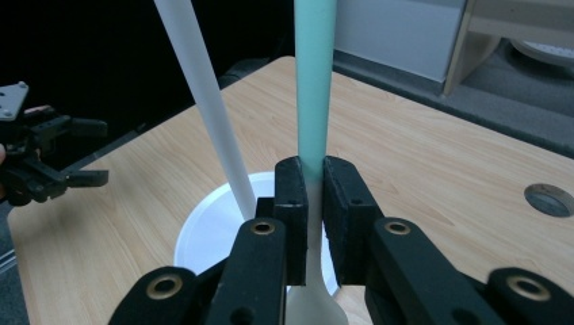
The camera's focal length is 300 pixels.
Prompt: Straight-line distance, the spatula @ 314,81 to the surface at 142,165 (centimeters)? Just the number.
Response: 46.8

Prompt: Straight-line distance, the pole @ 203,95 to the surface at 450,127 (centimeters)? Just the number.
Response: 39.7

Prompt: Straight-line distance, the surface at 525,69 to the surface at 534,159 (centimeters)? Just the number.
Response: 151.2

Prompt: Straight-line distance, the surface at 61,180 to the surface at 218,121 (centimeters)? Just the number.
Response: 23.6

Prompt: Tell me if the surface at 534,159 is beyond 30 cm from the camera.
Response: yes

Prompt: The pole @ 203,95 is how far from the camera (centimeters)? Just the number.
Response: 19.5

